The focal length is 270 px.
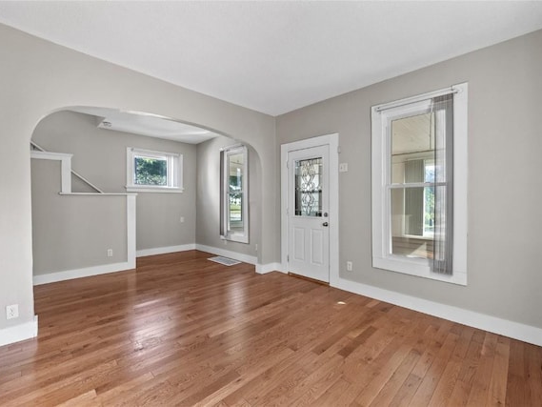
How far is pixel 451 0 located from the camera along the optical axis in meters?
1.96

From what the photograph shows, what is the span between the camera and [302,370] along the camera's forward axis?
6.34 ft

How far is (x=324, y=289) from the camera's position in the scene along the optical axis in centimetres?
371

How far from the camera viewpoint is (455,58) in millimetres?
2680

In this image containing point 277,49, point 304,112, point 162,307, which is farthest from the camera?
point 304,112

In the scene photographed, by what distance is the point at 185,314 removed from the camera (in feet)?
9.61

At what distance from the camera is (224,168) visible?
19.6 feet

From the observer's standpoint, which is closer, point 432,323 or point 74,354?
point 74,354

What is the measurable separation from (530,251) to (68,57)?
4690 millimetres

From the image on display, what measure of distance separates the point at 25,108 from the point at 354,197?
3593 millimetres

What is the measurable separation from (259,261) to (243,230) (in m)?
1.17

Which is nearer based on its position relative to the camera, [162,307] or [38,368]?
[38,368]

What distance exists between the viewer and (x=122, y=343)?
2.33 meters

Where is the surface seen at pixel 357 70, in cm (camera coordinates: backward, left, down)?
(-303, -101, -154)

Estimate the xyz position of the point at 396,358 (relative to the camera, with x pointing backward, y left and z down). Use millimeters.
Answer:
(-2057, -996, 1225)

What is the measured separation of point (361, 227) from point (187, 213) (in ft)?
15.3

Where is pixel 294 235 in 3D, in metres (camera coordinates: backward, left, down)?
(-4.41, -0.41, 0.54)

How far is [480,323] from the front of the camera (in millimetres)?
2507

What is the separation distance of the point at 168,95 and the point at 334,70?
2.06m

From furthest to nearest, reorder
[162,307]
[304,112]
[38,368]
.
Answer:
[304,112] > [162,307] > [38,368]

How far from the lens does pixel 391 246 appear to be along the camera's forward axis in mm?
3244

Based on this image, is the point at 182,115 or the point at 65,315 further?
the point at 182,115

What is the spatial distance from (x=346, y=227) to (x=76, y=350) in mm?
3130
